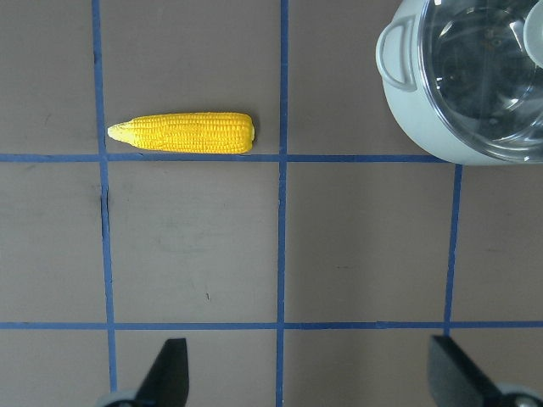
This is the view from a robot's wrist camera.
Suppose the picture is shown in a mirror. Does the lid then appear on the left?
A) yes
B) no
A
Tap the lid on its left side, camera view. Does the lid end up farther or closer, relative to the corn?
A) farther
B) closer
A
